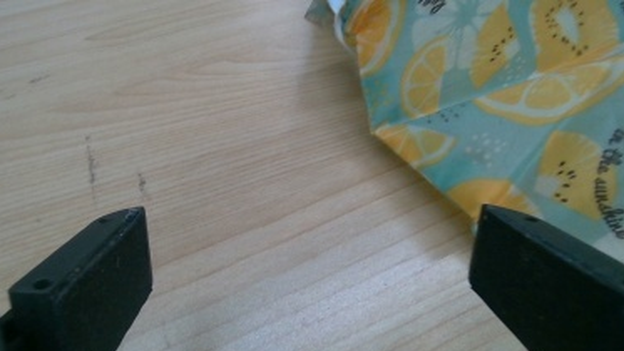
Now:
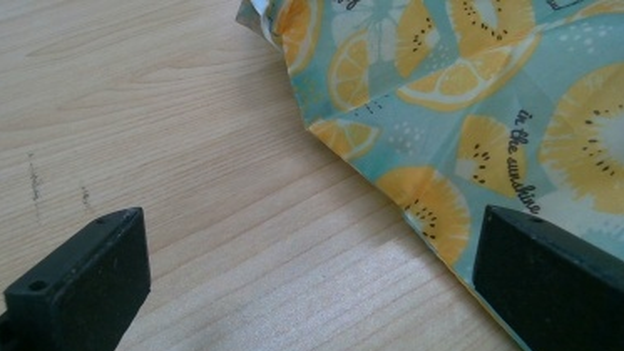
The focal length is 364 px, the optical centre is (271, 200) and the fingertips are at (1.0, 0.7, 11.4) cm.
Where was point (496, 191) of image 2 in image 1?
[578, 211]
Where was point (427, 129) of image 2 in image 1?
[509, 142]
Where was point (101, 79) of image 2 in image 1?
[158, 67]
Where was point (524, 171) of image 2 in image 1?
[613, 193]
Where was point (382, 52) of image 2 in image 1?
[459, 60]
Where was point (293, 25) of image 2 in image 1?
[370, 26]
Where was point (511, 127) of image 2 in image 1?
[603, 147]
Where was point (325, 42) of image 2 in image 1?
[404, 45]
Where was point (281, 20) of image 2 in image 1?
[357, 20]
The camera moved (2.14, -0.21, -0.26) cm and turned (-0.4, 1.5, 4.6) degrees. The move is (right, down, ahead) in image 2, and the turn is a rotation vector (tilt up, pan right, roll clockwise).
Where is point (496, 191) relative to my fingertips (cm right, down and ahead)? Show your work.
In image 1: (578, 211)
Lens distortion: small
Without the rotation = (578, 211) rotated by (0.4, -1.5, -4.6) degrees = (562, 184)
Shift in x = 562 - 496 = 66 px
Pixels from centre = 562 - 271 = 291 px
Depth = (focal length * move right - pixels from centre * move ahead) / shift = (364 * 2.14 - 291 * (-0.26)) / 66 = (778.96 - (-75.66)) / 66 = 854.62 / 66 = 12.9 cm
Right of the camera = (x - centre x) * depth / focal length = (496 - 271) * 12.9 / 364 = 8.0 cm
Down from the camera = (y - centre y) * depth / focal length = (191 - 200) * 12.9 / 364 = -0.3 cm
Offset = (right, down, depth) - fingertips = (8.0, -0.3, 12.9) - (1.0, 0.7, 11.4) = (7.0, -1.0, 1.5) cm
Between the fingers? no
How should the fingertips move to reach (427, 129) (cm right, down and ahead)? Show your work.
In image 1: (509, 142)
Lens distortion: small
Without the rotation = (509, 142) rotated by (0.4, -1.5, -4.6) degrees = (491, 122)
Shift in x = 491 - 427 = 64 px
Pixels from centre = 491 - 271 = 220 px
Depth = (focal length * move right - pixels from centre * move ahead) / shift = (364 * 2.14 - 220 * (-0.26)) / 64 = (778.96 - (-57.2)) / 64 = 836.16 / 64 = 13.1 cm
Right of the camera = (x - centre x) * depth / focal length = (427 - 271) * 13.1 / 364 = 5.6 cm
Down from the camera = (y - centre y) * depth / focal length = (129 - 200) * 13.1 / 364 = -2.6 cm
Offset = (right, down, depth) - fingertips = (5.6, -2.6, 13.1) - (1.0, 0.7, 11.4) = (4.6, -3.3, 1.7) cm
Between the fingers? no
